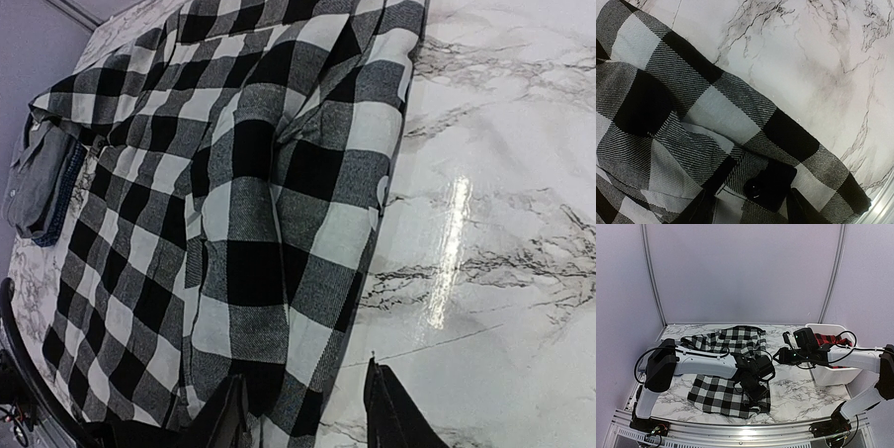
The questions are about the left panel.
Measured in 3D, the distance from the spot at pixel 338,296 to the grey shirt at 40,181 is forty-five centimetres.
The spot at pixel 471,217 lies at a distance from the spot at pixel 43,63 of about eighty-five centimetres.
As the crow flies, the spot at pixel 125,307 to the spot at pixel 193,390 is twelve centimetres.
